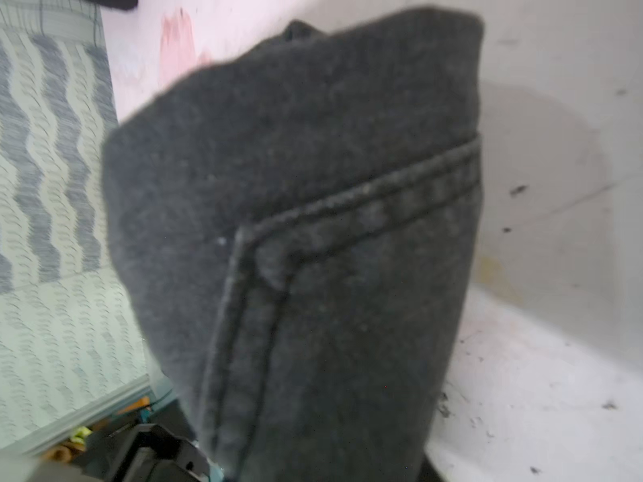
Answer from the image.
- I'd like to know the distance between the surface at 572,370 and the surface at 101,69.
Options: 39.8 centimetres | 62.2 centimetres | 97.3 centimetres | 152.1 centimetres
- 62.2 centimetres
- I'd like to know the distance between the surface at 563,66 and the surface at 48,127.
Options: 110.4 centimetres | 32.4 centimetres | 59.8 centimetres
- 59.8 centimetres
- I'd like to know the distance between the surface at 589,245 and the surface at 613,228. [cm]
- 0.7 centimetres
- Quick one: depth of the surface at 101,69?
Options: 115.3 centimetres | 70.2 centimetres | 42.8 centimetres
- 42.8 centimetres
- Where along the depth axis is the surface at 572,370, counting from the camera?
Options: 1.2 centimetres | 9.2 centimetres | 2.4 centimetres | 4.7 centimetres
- 9.2 centimetres
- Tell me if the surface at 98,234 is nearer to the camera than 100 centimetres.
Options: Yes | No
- Yes
